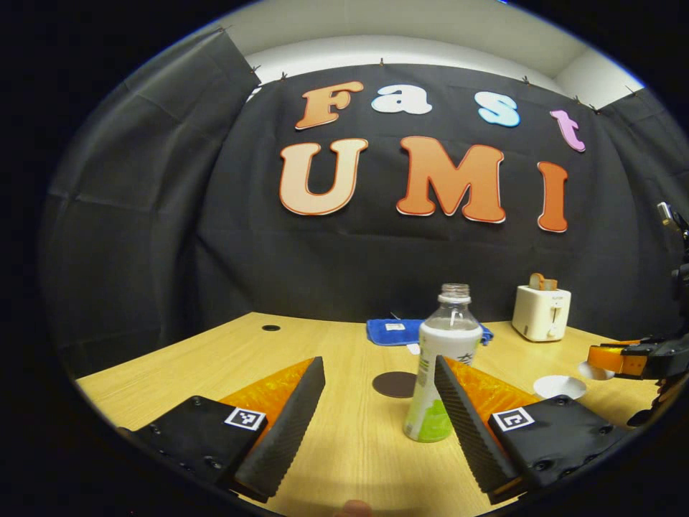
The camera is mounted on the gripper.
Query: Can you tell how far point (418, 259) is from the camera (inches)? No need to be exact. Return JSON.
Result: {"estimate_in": 28}
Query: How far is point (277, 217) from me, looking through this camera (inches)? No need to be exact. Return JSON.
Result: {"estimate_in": 33}
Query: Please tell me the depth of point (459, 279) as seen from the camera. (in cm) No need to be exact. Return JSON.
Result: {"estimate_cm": 70}
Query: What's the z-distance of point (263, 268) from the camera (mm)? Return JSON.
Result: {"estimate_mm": 838}
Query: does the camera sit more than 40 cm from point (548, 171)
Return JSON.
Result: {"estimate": true}
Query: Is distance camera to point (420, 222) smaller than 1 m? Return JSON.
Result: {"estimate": true}
